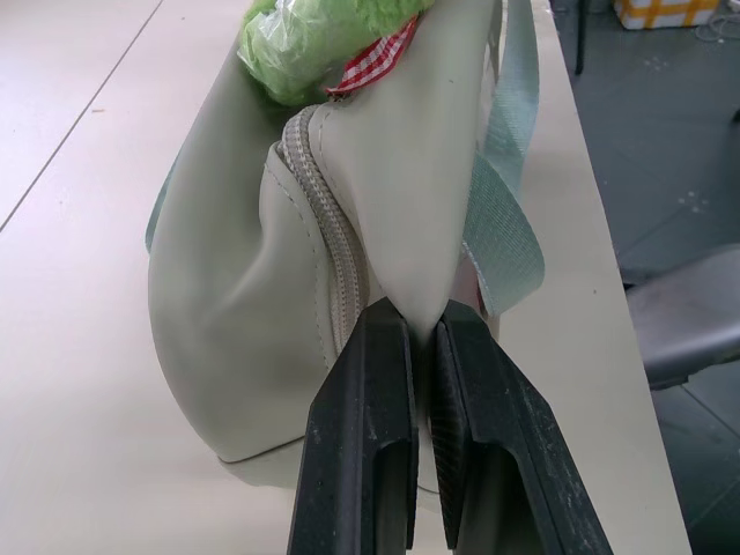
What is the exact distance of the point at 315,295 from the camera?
108mm

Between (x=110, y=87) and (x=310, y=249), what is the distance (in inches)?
15.45

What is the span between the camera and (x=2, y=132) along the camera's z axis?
1.206ft

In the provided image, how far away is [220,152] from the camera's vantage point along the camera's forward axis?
120mm

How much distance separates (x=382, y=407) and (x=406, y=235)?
0.118 feet

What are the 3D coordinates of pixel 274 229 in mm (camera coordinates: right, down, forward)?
(-22, -12, 105)

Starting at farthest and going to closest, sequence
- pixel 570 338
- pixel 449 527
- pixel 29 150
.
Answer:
1. pixel 29 150
2. pixel 570 338
3. pixel 449 527

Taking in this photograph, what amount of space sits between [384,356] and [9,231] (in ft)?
1.111

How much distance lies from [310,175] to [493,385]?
63 millimetres

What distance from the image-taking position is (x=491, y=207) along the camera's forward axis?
0.379 feet

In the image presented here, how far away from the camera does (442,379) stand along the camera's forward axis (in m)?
0.073

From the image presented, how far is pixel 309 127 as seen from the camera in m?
0.106

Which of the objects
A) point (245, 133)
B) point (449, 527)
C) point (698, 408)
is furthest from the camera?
point (698, 408)

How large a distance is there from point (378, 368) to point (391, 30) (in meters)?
0.077

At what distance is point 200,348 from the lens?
10.6 cm

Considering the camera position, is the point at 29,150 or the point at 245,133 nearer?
the point at 245,133

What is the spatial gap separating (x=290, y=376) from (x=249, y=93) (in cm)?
8.0

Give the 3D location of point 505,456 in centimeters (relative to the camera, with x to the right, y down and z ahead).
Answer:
(1.8, 2.3, 6.0)

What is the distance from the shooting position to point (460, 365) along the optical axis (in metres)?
0.069

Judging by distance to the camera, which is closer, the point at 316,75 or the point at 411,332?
the point at 411,332

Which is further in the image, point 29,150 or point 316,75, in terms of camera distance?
point 29,150

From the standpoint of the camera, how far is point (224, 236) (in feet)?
0.362

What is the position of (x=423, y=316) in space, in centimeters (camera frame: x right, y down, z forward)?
(1.0, 0.6, 8.3)
